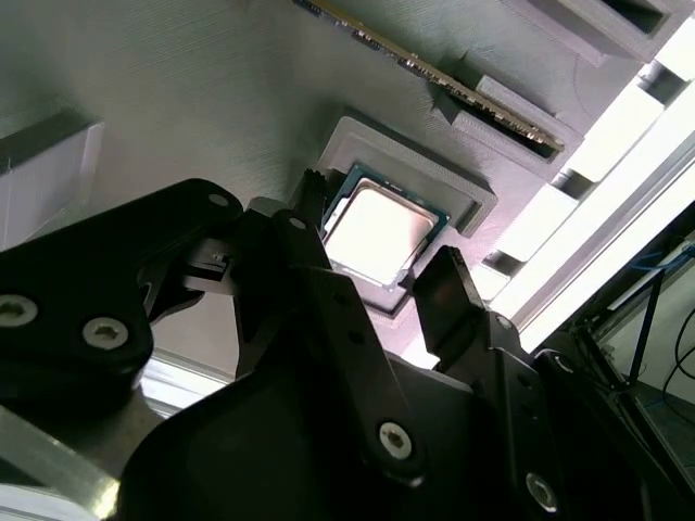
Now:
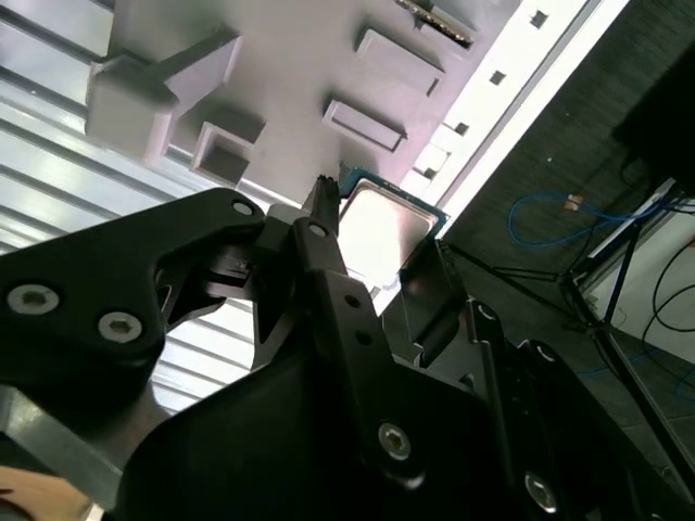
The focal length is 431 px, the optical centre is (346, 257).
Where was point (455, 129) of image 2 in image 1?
[499, 266]
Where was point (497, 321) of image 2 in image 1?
on the gripper
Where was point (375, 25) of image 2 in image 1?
[357, 103]
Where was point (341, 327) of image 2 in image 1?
on the gripper
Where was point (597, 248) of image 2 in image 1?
[618, 299]
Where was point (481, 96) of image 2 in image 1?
[550, 217]
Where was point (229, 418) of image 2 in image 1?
on the gripper
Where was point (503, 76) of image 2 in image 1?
[591, 186]
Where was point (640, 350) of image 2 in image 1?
[659, 399]
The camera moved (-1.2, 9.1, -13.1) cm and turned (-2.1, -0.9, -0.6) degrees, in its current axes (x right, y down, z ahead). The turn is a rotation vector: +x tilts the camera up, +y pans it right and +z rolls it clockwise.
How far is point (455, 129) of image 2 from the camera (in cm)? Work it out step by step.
Match in image 1: (499, 266)
Lens distortion: small
Corrected for the turn = (499, 266) rotated by (2.1, 0.9, 0.6) degrees = (507, 252)
Disparity in y = 252 - 129 = 123 px
Pixels from centre = 252 - 257 = -5 px
Depth = (focal length × move down - pixels from centre × move ahead) / disparity = (431 × 9.1 - (-5) × (-13.1)) / 123 = (3922.1 - 65.5) / 123 = 3856.6 / 123 = 31.4 cm
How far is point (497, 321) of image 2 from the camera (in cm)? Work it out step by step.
Match in image 1: it moves with the camera, so can't triangulate
Depth ≈ 11.8 cm
